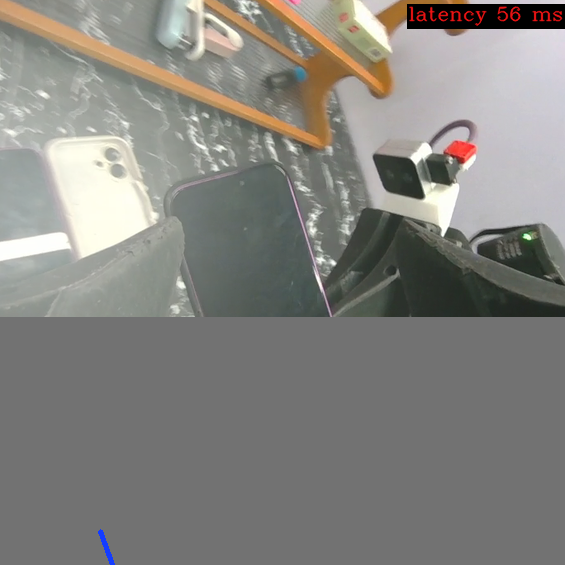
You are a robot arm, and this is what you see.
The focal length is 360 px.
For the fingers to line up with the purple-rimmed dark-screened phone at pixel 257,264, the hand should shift 2 centimeters left.
